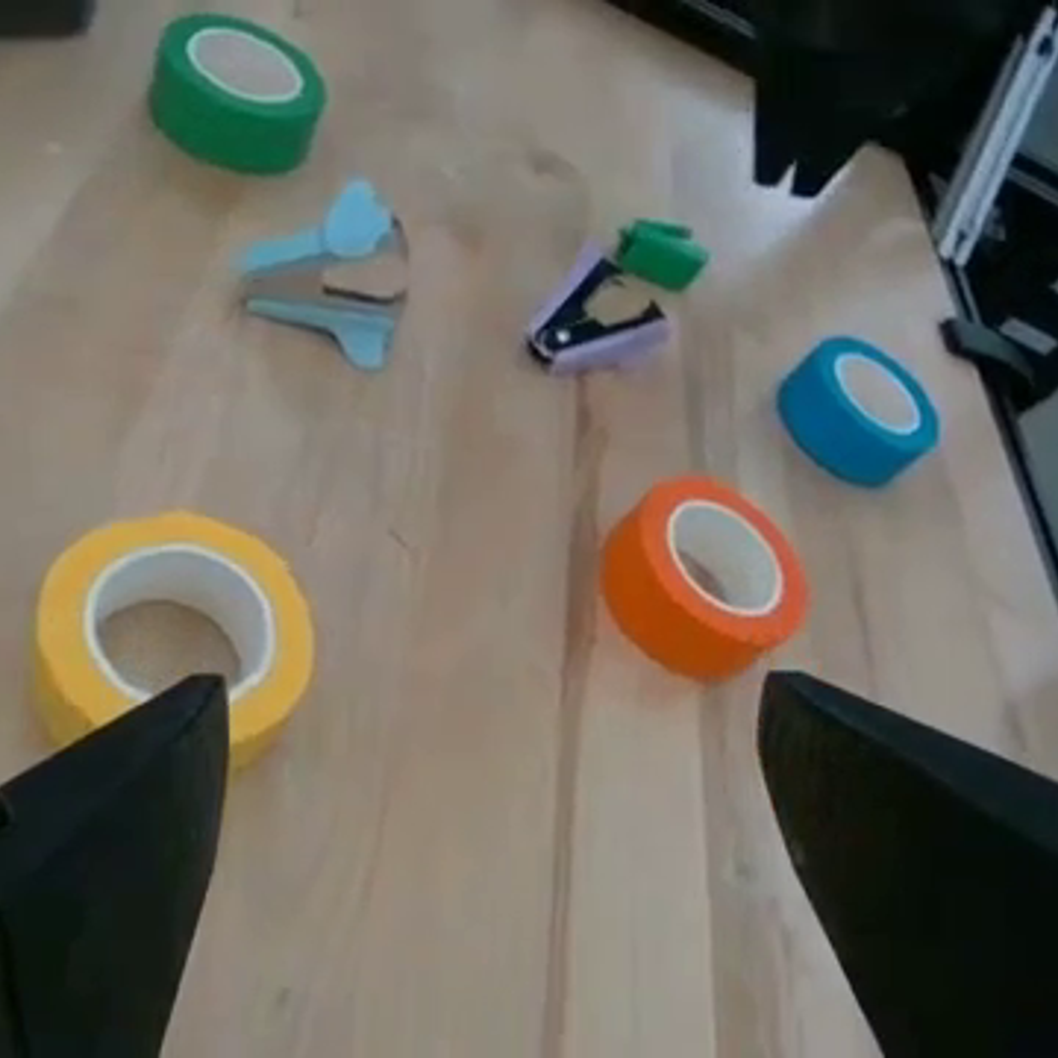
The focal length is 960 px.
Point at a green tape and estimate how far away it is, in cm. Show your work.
Position in the image: (239, 92)
Opposite edges: (157, 68), (316, 121)
Apparent size = sqrt((316 - 157)^2 + (121 - 68)^2) = 168 px
True size: about 5.9 cm
Depth = focal length * true size / apparent size = 960 * 5.9 / 168 = 33.7 cm
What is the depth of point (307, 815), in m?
0.225
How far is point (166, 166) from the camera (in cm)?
33.6
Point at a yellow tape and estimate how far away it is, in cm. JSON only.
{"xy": [180, 559], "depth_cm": 22.5}
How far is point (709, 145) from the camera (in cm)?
51.8
